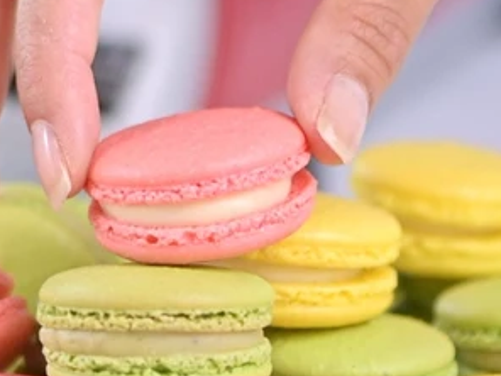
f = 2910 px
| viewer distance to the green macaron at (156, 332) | 535mm |
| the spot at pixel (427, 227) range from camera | 631mm |
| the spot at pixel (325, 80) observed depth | 580mm |
